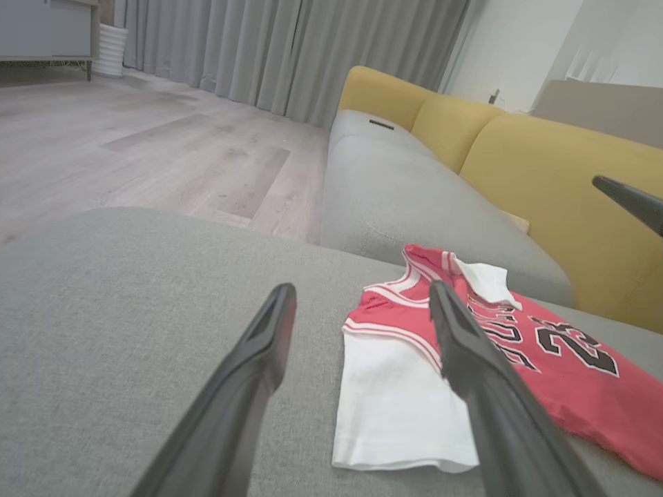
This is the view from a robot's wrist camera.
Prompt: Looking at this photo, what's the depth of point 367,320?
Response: 308 mm.

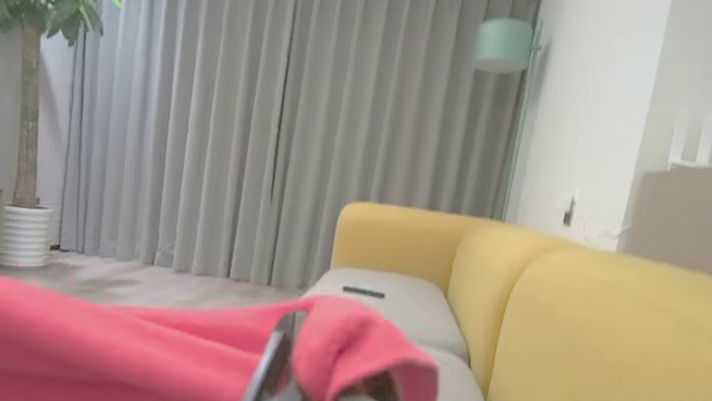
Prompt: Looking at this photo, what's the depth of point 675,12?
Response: 1548 mm.

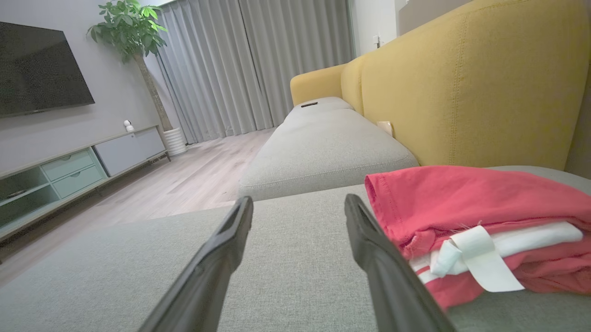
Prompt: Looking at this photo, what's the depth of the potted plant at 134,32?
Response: 2634 mm.

